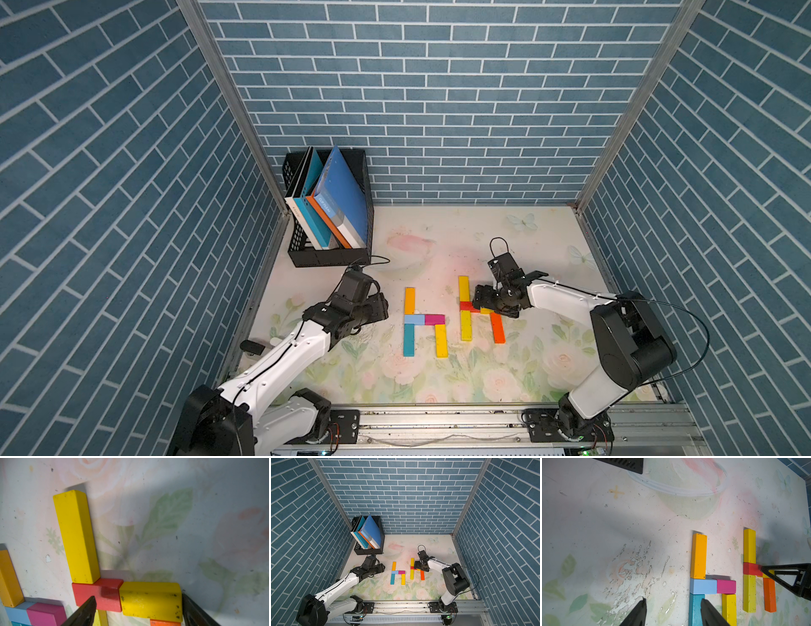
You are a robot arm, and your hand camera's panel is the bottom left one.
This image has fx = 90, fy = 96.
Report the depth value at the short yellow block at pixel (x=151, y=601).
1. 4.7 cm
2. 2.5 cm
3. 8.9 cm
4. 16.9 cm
3. 8.9 cm
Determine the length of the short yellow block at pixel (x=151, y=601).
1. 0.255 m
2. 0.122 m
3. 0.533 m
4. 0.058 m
4. 0.058 m
